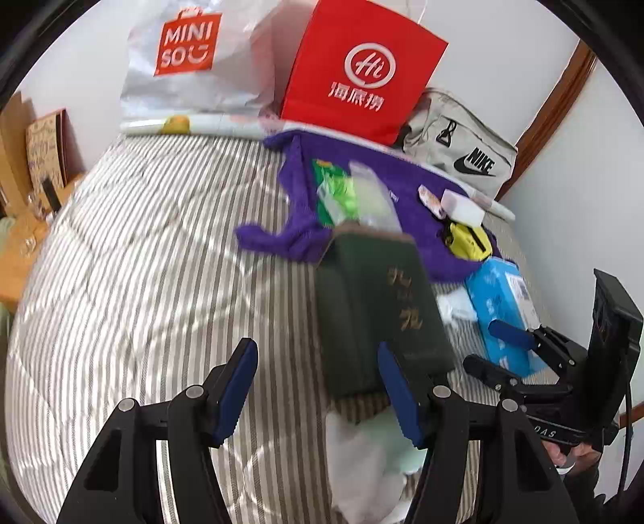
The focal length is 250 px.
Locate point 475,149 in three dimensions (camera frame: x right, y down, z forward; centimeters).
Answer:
(33.9, -28.0, 39.6)

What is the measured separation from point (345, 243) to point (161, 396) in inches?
6.81

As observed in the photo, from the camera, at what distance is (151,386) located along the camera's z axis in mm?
134

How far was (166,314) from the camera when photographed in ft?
0.542

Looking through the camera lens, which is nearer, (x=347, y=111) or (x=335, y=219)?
(x=335, y=219)

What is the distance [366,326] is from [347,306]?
18 mm

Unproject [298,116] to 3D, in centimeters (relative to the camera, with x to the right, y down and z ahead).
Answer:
(-3.3, -28.4, 36.2)

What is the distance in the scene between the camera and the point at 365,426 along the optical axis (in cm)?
16.8

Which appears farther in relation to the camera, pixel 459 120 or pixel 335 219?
pixel 459 120

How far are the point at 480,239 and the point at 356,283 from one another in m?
0.298

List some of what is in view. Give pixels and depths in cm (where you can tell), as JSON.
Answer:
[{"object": "green packet", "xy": [334, 190], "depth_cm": 24.8}, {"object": "white Miniso bag", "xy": [189, 61]}]

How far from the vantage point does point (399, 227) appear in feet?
0.844

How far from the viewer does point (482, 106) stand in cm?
42.5

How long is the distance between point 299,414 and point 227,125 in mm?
356

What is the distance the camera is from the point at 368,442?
161mm

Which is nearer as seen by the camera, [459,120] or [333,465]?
[333,465]

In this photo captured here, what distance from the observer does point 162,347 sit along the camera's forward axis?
15.1 centimetres

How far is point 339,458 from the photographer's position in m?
0.149
